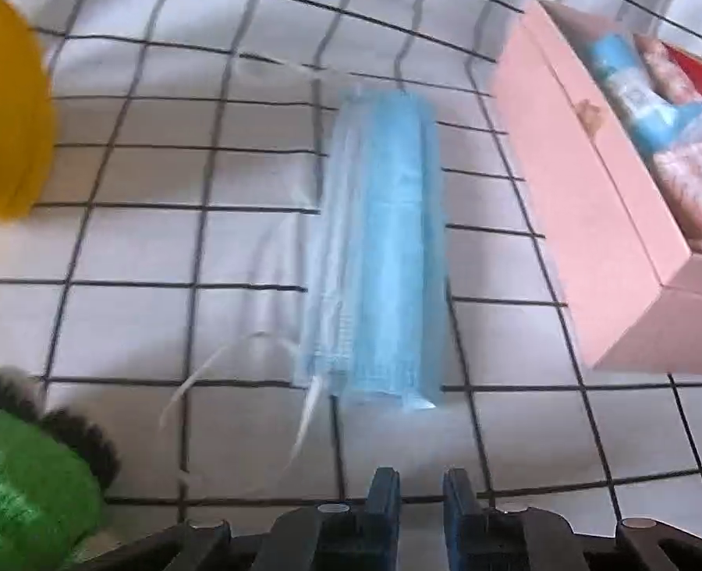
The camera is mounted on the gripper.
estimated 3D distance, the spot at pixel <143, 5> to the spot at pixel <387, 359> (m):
0.22
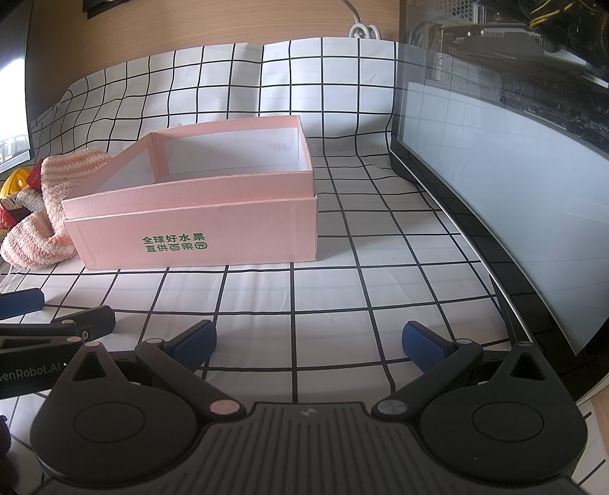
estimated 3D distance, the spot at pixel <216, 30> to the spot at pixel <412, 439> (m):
0.47
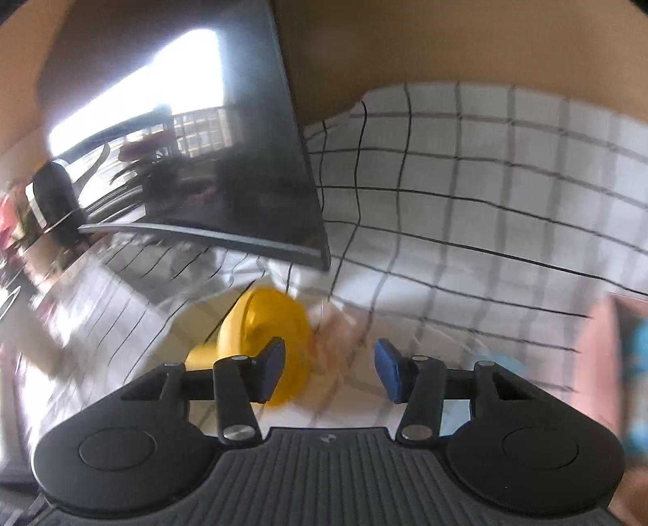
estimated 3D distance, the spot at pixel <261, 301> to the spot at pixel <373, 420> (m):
0.12
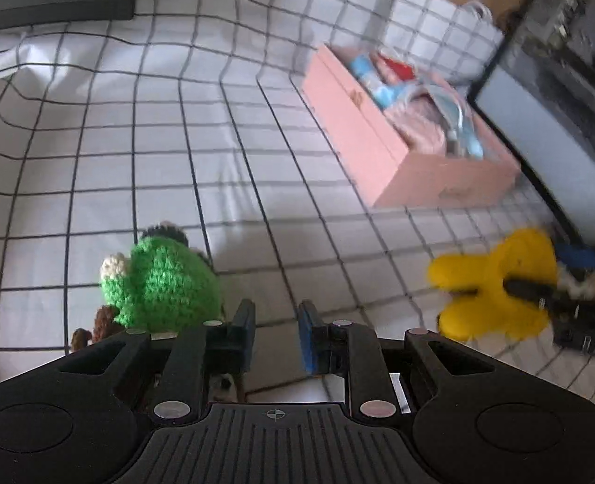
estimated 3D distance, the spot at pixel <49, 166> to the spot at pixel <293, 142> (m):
0.22
